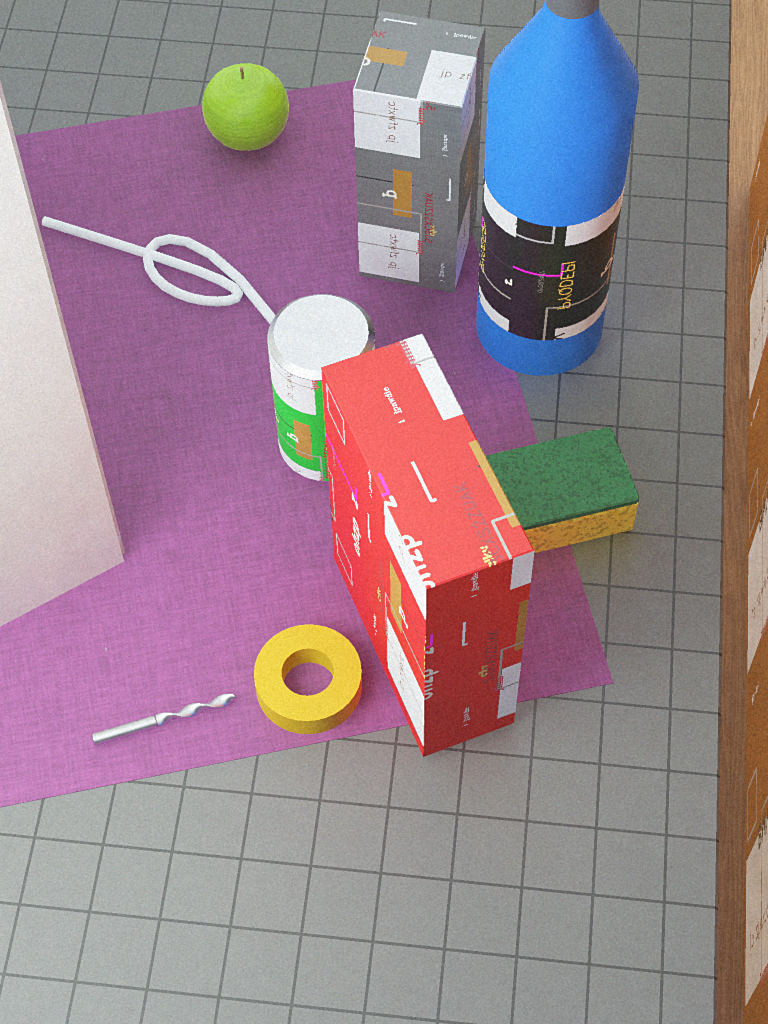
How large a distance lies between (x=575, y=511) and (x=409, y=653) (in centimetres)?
17.6

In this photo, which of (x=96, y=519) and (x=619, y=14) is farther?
(x=619, y=14)

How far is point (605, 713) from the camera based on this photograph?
1101 millimetres

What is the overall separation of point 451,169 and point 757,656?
0.812 meters

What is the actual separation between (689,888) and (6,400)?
47.6 cm

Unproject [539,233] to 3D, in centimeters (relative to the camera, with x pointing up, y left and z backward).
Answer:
(17.1, -9.6, -110.9)

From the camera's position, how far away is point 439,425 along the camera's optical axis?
96.0 cm

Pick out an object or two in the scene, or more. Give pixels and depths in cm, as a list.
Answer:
- can [298, 375]: 109.0 cm
- box [426, 543]: 92.2 cm

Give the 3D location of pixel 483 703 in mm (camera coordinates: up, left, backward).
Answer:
(-112, -58, -1055)

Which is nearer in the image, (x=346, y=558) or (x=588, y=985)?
(x=588, y=985)

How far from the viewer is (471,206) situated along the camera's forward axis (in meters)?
1.265

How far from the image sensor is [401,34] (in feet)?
3.769

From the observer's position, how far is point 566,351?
3.984 feet

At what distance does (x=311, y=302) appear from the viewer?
1.115 metres

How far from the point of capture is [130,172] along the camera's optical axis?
1335 millimetres

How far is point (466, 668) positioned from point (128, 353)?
0.383 meters

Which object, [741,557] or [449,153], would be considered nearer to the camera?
[449,153]

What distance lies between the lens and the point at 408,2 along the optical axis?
4.678 ft
